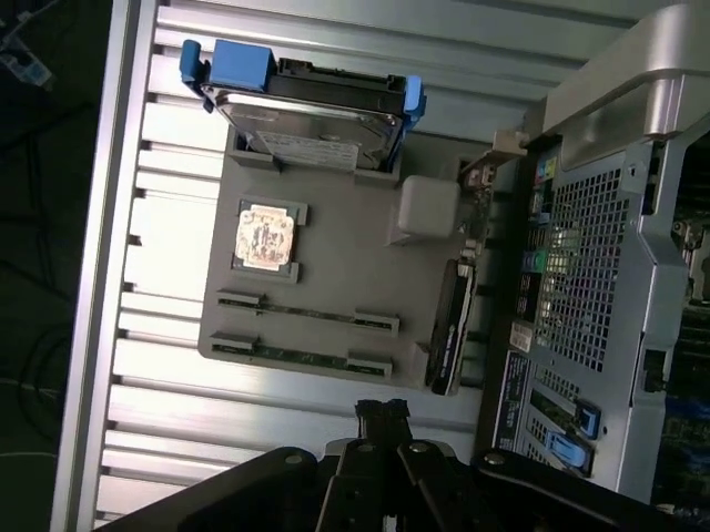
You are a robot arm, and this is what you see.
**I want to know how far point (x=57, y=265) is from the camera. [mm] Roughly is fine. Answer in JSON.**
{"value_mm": 1156}

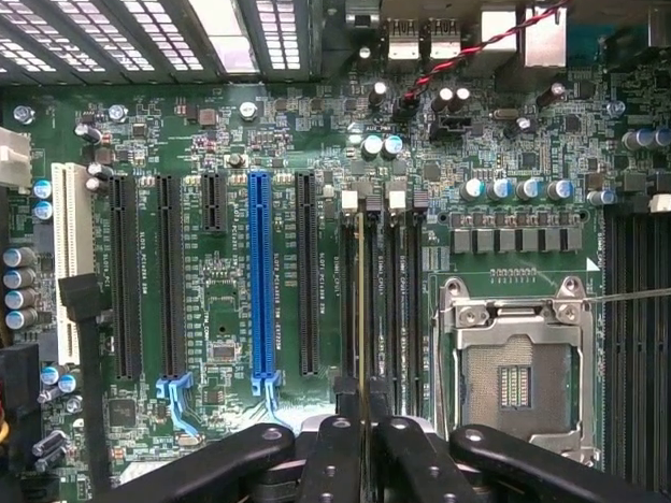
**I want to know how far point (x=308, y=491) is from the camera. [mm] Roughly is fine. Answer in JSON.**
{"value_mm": 74}

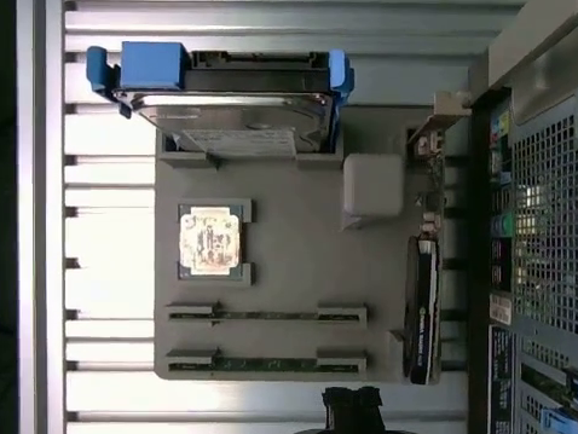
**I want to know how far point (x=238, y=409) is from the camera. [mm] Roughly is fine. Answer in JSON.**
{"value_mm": 362}

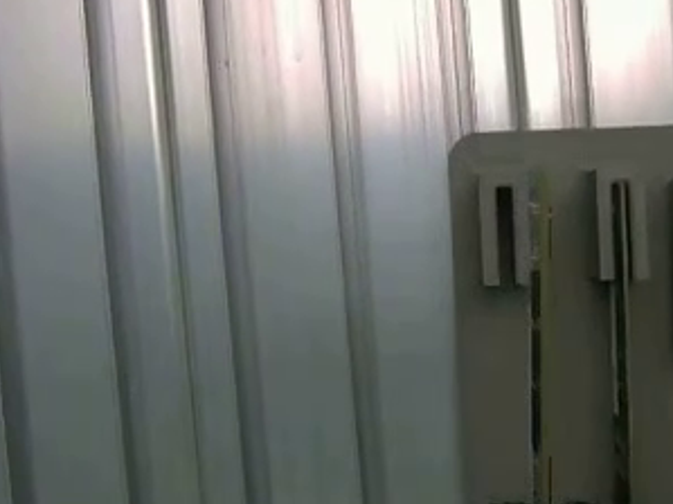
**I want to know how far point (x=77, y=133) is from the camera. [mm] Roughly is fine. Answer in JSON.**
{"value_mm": 318}

